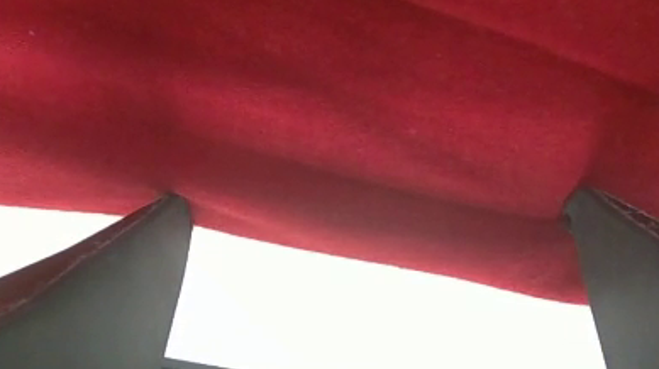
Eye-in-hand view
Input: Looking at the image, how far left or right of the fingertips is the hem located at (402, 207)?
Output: 4 millimeters right.
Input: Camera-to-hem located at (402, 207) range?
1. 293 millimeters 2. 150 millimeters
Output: 2
